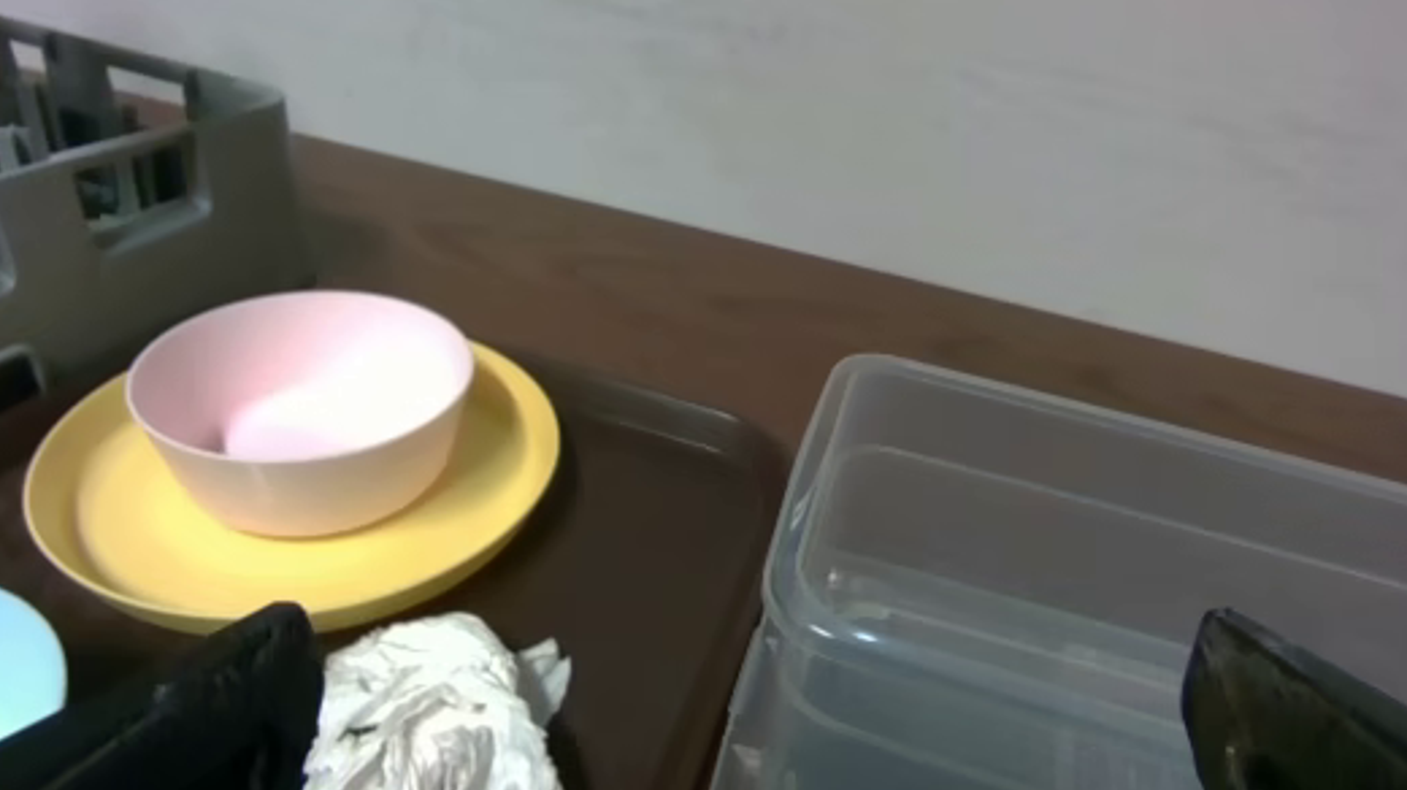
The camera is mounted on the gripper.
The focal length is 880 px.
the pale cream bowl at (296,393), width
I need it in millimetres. 107 mm wide.
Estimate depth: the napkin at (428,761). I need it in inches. It's 8.9 in away.
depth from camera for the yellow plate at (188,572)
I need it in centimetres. It's about 29.4 cm away.
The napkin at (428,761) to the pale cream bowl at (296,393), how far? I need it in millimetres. It's about 196 mm.
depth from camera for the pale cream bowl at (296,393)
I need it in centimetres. Maybe 36.4 cm.
